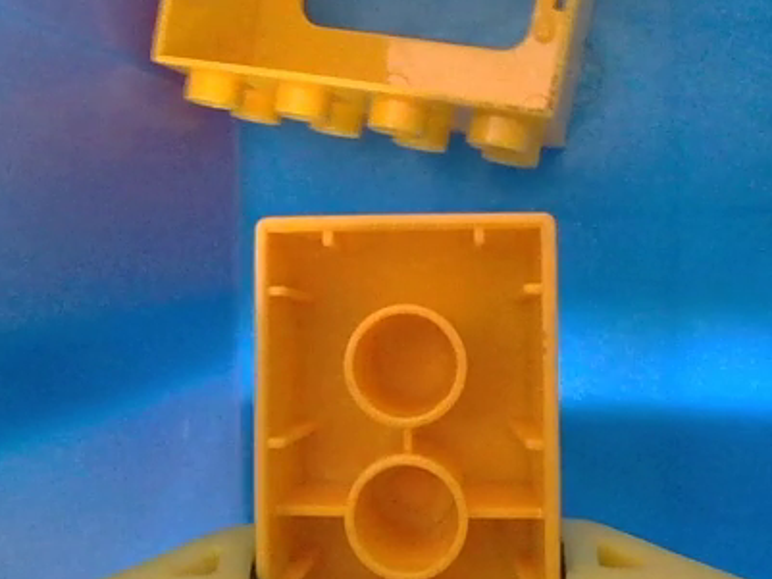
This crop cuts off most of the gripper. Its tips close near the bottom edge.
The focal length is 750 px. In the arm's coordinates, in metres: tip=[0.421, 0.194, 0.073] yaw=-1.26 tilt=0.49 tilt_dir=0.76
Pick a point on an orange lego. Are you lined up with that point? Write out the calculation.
Orange lego: at (409, 441)
Spot straight below the gripper: (404, 562)
Gap right in the image ~ 0.002 m
Gap up in the image ~ 0.017 m
Image right, in the arm's axes = (cos(yaw), sin(yaw)) = (cos(-1.26), sin(-1.26)) = (0.306, -0.952)
Image up, in the arm's axes = (-sin(yaw), cos(yaw)) = (0.952, 0.306)
Move = gap right * image right + gap up * image up = 0.002 * (0.306, -0.952) + 0.017 * (0.952, 0.306) = (0.017, 0.003) m
Goal = tip + move = (0.421, 0.194) + (0.017, 0.003) = (0.438, 0.197) m
Distance to move = sqrt(0.017**2 + 0.003**2) = 0.017 m
Lined up (within 0.02 m)? 0.017 < 0.02, so yes
